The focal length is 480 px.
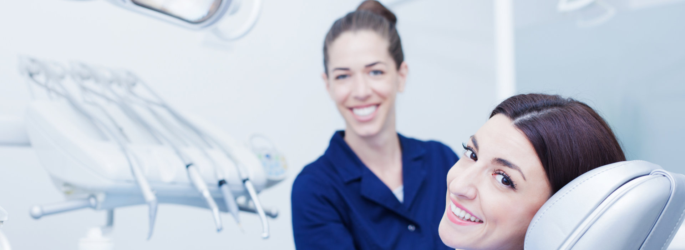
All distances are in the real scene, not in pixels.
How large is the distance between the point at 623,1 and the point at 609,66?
0.73 ft

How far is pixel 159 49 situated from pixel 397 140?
77 centimetres

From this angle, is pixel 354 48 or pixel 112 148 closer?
pixel 112 148

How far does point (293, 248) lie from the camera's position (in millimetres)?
1851

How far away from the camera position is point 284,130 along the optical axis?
181 centimetres

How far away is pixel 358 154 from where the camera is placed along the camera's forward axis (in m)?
1.26

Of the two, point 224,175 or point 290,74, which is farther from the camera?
point 290,74

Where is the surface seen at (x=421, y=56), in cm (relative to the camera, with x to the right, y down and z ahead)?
(41, -35, 248)

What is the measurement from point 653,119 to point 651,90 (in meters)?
0.09

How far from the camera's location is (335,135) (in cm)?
127

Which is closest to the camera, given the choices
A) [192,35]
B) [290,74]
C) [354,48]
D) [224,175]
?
[224,175]

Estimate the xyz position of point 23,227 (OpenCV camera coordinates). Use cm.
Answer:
(-75, 24, 113)

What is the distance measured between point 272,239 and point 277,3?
34.6 inches

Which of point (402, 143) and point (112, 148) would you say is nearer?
point (112, 148)

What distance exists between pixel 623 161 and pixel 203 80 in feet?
4.23

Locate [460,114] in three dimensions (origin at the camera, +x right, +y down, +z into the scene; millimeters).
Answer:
(660, -57, 2684)

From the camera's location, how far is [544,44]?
182 cm

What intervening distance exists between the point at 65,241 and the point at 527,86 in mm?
1598

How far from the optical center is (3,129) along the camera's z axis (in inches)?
33.4

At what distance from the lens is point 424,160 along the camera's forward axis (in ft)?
4.26

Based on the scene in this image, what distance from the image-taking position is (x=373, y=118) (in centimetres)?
120

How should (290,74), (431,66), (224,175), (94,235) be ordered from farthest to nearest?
1. (431,66)
2. (290,74)
3. (224,175)
4. (94,235)

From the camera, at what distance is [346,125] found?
1.26 meters
